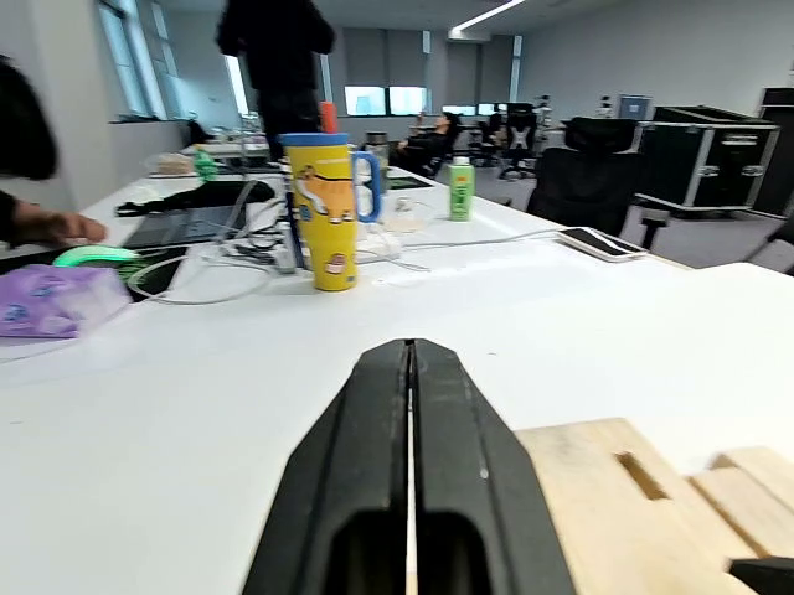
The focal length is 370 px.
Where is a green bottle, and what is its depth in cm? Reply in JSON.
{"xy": [462, 172], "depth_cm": 87.7}
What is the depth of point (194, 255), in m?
0.72
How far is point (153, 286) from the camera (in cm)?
59.0
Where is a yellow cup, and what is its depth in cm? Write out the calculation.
Location: (324, 189)
Edge pixels: (325, 134), (356, 279)
Apparent span = √((356 − 325)² + (279 − 134)²) = 148 px
Actual span ≈ 19.8 cm
Distance from the camera = focal length × actual span / apparent span = 370 × 19.8 / 148 = 49.5 cm
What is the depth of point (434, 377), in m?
0.07
